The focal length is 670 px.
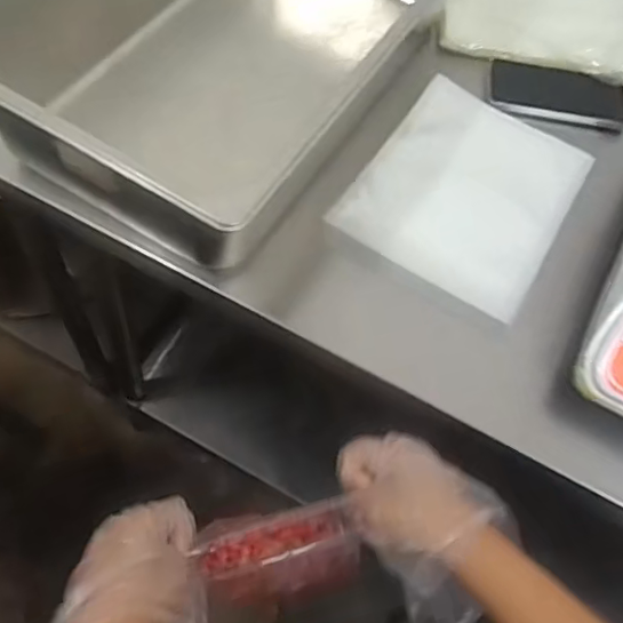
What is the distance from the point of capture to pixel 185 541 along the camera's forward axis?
0.451 metres

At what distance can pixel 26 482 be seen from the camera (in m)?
1.341

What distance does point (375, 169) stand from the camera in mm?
674

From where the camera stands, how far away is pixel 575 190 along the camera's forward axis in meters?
0.676

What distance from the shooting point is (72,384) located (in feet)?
4.552

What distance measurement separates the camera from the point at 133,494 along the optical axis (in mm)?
1363

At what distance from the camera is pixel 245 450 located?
1251 mm

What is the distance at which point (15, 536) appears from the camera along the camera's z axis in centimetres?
130.9

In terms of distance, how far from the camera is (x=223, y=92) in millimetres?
697
